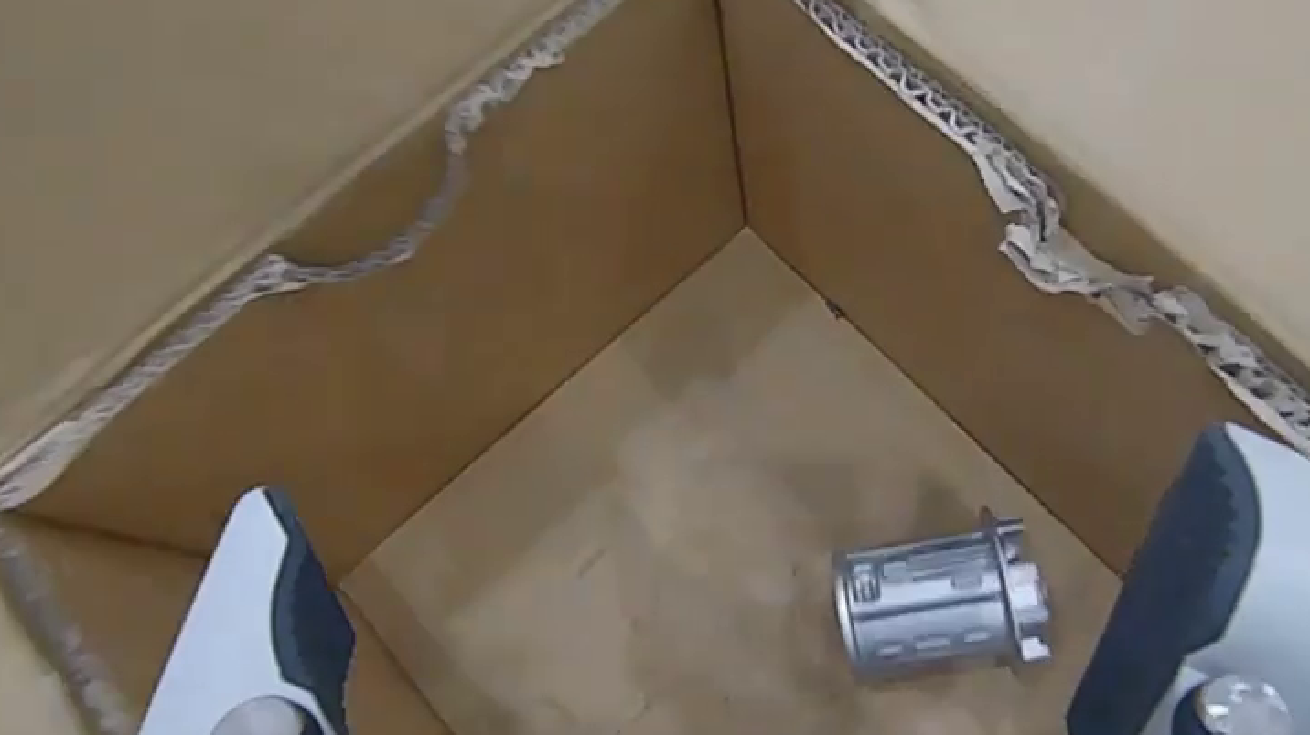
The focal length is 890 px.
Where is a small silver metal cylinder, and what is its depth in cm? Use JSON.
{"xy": [930, 611], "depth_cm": 29.1}
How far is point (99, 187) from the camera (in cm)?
19.2
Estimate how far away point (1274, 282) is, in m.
0.176
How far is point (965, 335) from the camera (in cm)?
27.6
